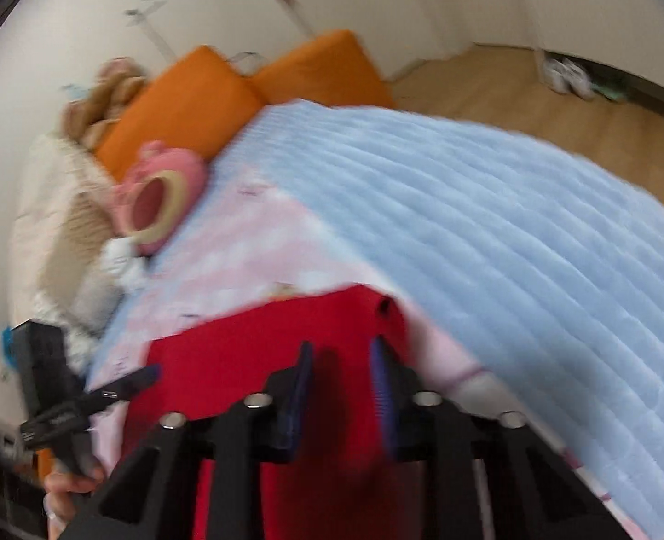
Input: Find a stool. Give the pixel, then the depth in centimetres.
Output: I can't answer that: there isn't a stool in the photo.
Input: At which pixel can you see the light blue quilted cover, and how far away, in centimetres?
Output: (506,253), 15.5 cm
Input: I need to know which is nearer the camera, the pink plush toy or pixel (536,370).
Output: That would be pixel (536,370).
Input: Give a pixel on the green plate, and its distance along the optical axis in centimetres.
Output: I don't see the green plate anywhere in the frame.
